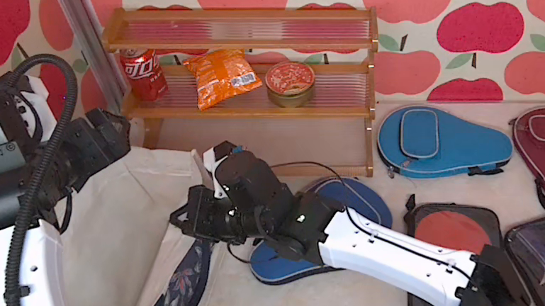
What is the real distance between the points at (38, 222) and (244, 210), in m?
0.257
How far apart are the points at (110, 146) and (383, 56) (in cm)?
68.8
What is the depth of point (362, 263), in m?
0.606
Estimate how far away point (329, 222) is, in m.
0.633
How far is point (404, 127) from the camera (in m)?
1.139
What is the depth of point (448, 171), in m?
1.083
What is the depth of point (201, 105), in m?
1.001
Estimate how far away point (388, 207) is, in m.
1.039
